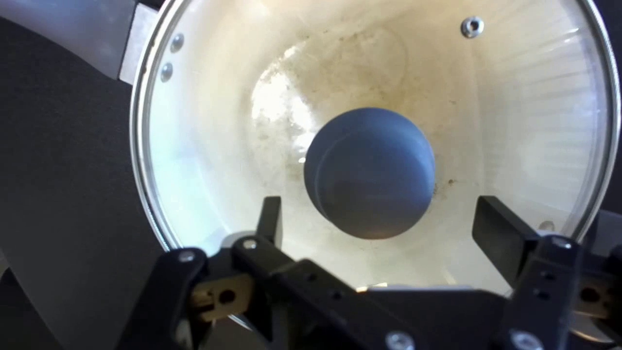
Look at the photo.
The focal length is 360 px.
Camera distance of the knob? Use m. roughly 0.167 metres
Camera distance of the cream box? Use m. not found
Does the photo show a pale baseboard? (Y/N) N
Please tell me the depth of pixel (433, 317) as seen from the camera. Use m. roughly 0.087 metres
